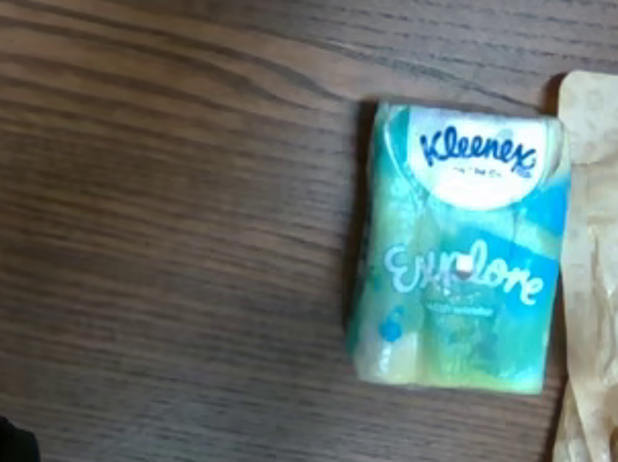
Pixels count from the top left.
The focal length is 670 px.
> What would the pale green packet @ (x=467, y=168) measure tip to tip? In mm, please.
72 mm.
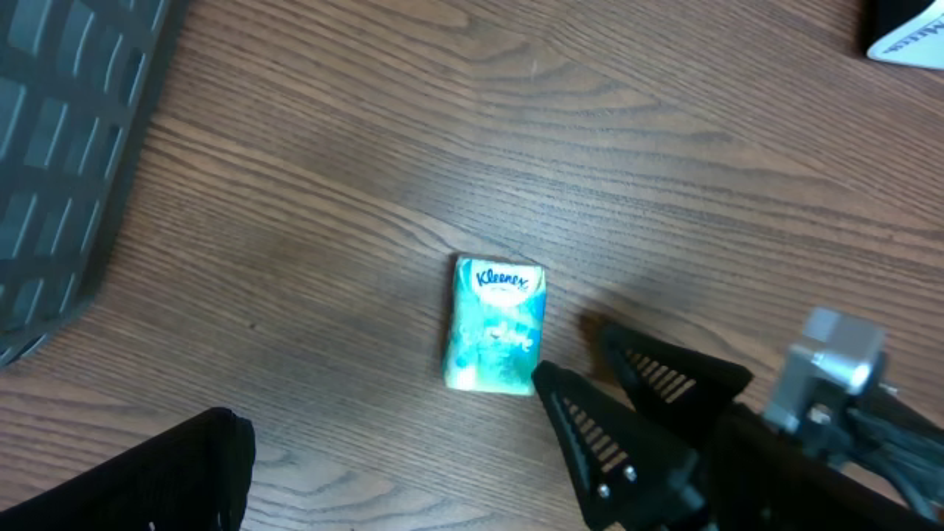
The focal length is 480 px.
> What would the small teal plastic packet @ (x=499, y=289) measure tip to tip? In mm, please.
73 mm.
